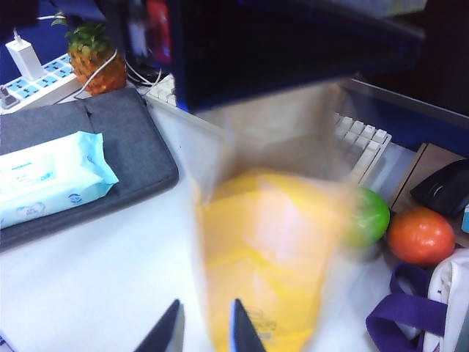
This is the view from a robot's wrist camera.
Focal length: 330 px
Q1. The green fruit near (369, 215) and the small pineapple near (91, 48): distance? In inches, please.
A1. Estimated: 21.9 inches.

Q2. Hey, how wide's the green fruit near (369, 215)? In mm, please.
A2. Maybe 47 millimetres.

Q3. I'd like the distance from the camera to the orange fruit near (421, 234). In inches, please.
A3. Estimated at 15.8 inches.

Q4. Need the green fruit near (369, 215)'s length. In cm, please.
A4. That's around 7.2 centimetres.

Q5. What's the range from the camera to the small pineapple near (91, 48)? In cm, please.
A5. 61.8 centimetres.

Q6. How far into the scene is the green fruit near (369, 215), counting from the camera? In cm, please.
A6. Roughly 42.9 centimetres.

